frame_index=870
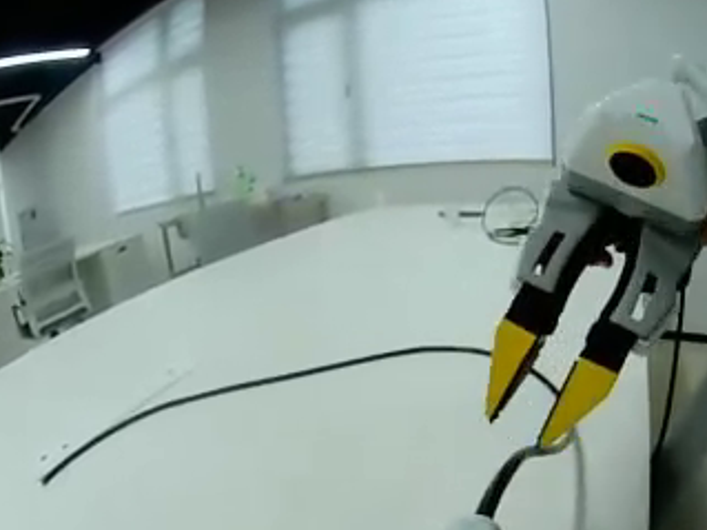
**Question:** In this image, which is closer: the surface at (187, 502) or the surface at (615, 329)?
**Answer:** The surface at (615, 329).

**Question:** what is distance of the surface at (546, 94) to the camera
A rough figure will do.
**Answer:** 7 ft.

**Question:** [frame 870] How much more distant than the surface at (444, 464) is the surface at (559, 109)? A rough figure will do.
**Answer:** 6 ft.

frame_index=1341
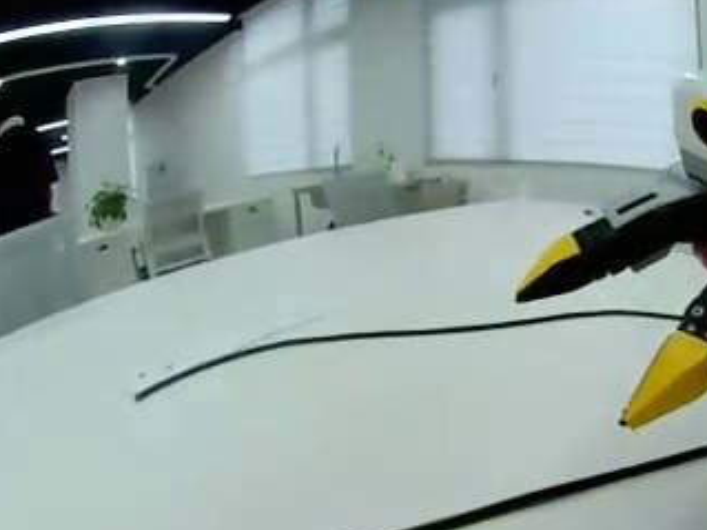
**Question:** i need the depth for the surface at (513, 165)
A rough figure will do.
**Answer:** 9 ft.

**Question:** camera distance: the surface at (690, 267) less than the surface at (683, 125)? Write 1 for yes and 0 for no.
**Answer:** 0

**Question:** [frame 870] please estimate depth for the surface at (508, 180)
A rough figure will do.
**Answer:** 8 ft.

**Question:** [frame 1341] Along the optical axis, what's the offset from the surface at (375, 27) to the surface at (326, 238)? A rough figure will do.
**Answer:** -7 ft.

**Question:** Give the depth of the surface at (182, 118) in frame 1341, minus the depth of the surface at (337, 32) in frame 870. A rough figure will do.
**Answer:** 11 ft.

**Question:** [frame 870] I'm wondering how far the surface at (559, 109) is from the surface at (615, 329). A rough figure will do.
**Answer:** 8 ft.

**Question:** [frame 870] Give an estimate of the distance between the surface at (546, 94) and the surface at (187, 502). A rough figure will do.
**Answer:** 8 ft.

